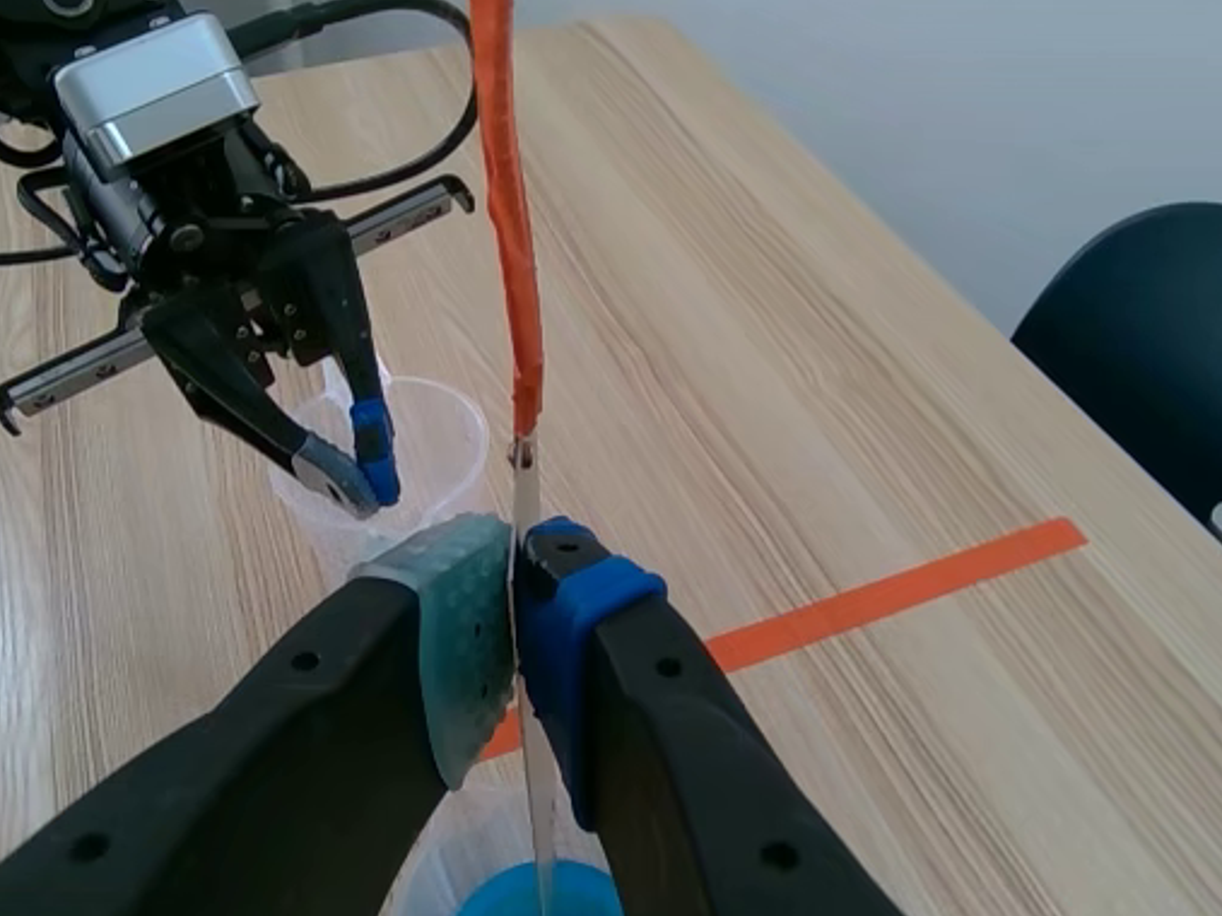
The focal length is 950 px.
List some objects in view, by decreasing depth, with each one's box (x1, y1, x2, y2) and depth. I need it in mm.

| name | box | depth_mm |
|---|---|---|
| orange tape strip | [482, 518, 1087, 759] | 461 |
| clear plastic cup | [270, 371, 489, 588] | 453 |

